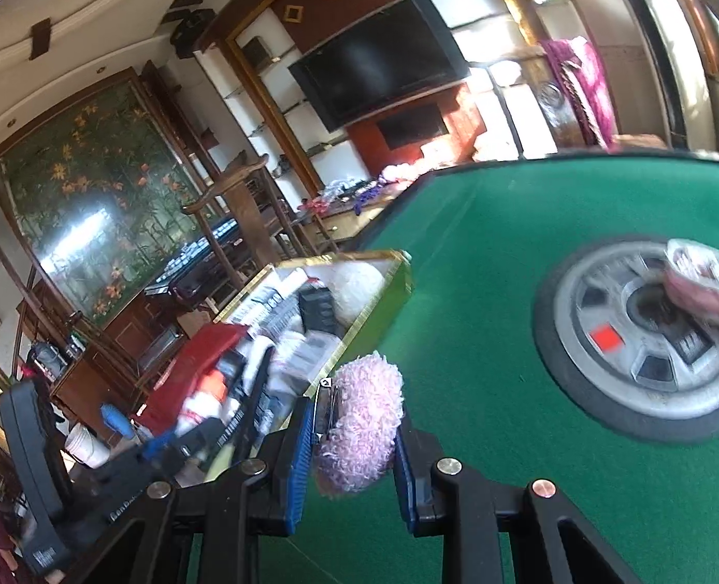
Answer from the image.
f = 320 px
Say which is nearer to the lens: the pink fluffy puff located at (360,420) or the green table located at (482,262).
Closer: the pink fluffy puff

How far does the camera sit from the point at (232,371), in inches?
It's 11.8 inches away.

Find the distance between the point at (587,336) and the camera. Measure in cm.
It's about 19.6 centimeters away.

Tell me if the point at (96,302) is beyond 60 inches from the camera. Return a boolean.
true

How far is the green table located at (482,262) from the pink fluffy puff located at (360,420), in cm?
28.9 centimeters

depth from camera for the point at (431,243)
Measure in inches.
I'd estimate 16.8 inches.

